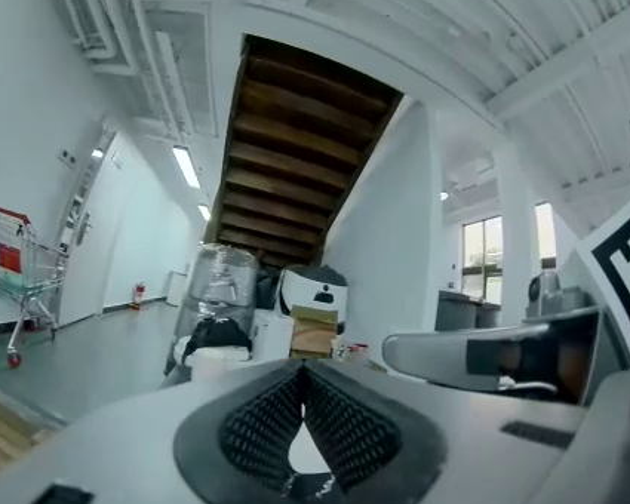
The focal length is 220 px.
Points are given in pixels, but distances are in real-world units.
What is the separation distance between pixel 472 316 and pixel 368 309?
0.796 m

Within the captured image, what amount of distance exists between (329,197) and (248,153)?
939 mm

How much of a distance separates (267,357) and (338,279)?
2.759ft

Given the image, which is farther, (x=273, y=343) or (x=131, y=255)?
(x=131, y=255)

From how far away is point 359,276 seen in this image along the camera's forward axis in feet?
6.288

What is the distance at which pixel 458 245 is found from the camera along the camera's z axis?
6915 millimetres

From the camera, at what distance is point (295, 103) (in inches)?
61.63

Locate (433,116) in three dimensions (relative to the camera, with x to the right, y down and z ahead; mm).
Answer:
(902, -1016, 1428)

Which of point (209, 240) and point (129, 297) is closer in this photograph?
point (209, 240)

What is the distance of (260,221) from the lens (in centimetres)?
250.9

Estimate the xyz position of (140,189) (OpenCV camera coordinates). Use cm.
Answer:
(-241.2, -87.8, 252.3)

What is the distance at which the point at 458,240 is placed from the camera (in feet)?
22.761

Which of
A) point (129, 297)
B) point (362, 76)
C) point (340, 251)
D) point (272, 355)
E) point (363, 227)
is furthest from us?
point (129, 297)

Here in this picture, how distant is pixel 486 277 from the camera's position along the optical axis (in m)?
6.172

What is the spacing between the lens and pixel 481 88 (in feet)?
4.373

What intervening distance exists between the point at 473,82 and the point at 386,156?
3.201ft

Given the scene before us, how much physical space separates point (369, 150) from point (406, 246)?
985 millimetres

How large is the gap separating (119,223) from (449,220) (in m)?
8.610

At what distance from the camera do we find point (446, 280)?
665.5 cm

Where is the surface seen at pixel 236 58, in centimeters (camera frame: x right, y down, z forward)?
(-54.3, -138.5, 123.3)

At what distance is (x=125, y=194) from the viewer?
2165 mm

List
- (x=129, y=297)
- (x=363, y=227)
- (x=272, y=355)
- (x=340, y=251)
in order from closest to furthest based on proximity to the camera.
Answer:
(x=272, y=355), (x=363, y=227), (x=340, y=251), (x=129, y=297)

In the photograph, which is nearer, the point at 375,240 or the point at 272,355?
the point at 272,355
